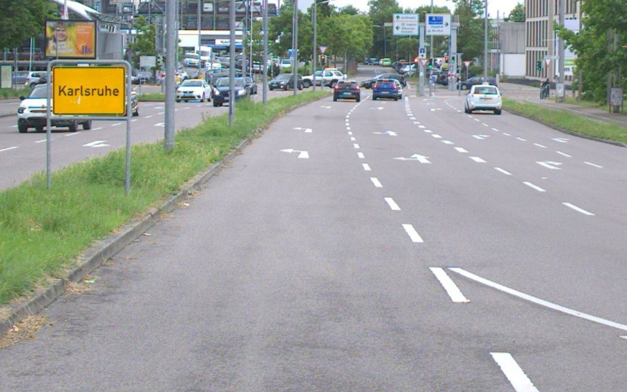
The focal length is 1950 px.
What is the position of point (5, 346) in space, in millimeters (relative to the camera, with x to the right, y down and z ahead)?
(-1802, 874, 11527)

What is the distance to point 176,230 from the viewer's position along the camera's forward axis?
21931 millimetres

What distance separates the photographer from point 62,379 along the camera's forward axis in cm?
1074

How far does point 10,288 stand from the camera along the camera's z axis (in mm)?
13248

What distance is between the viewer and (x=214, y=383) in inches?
420

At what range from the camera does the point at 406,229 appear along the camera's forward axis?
2340 centimetres

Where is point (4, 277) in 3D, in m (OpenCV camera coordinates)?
(-2.14, 0.56, 13.64)

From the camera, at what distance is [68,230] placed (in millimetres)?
18738

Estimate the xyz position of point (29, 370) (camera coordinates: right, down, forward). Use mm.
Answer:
(-1594, 974, 11038)

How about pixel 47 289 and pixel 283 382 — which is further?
pixel 47 289

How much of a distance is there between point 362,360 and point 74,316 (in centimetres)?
275

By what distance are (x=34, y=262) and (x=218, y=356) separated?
3254 millimetres

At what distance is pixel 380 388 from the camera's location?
10.6 metres

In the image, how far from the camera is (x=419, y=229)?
2344cm

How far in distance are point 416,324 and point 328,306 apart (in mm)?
1159

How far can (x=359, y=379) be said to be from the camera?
1095cm

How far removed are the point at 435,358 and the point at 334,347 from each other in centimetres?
77

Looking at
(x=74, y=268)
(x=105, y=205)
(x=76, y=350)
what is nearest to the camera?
(x=76, y=350)

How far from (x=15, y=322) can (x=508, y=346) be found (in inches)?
123

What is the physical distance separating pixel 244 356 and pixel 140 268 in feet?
18.7

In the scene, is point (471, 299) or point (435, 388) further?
point (471, 299)

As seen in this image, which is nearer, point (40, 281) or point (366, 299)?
point (40, 281)

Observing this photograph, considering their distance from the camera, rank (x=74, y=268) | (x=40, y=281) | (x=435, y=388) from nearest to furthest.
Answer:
(x=435, y=388) → (x=40, y=281) → (x=74, y=268)
